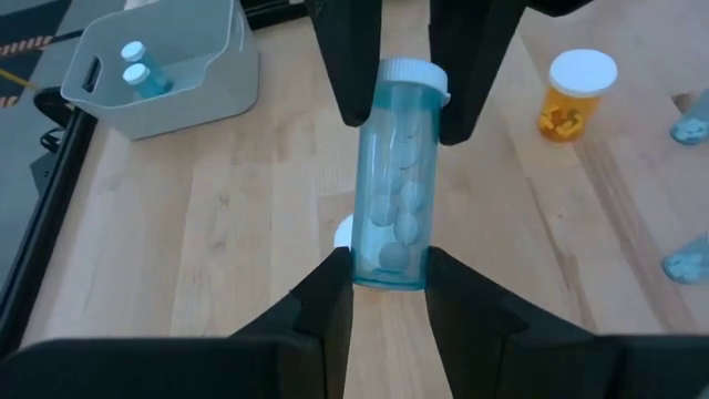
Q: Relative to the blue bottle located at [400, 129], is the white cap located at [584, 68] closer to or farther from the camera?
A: farther
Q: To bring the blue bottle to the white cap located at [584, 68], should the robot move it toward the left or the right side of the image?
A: right
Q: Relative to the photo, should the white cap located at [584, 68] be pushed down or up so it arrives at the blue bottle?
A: down
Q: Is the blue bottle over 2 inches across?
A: no
